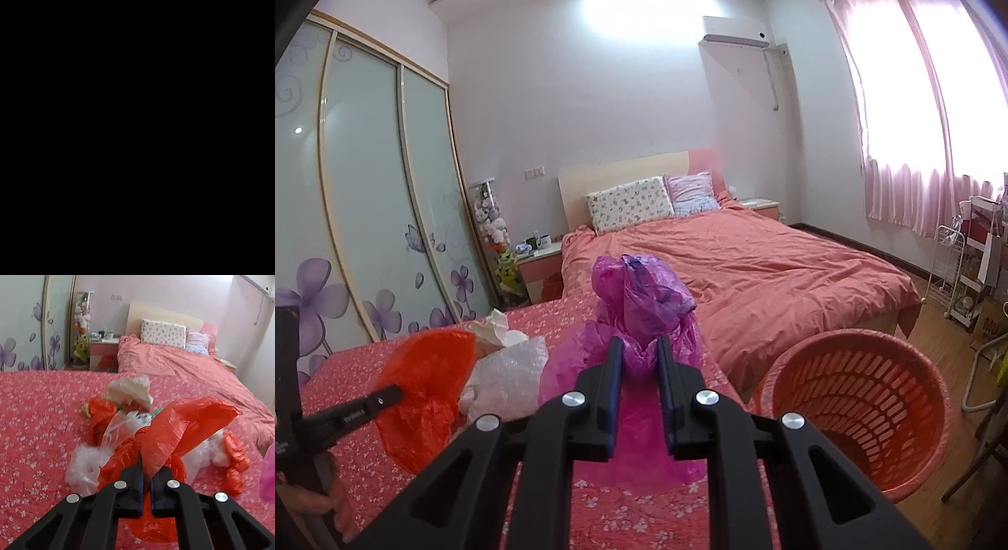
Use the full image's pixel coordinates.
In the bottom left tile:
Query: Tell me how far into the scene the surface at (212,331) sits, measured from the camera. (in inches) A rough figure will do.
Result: About 85in.
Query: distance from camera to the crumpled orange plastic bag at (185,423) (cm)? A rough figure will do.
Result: About 11cm.
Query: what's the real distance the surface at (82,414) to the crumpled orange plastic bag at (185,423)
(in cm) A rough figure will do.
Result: About 27cm.
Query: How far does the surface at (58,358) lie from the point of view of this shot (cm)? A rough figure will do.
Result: About 189cm.
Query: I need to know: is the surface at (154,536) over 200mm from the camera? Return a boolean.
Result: False
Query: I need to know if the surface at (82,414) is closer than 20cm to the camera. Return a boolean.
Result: False
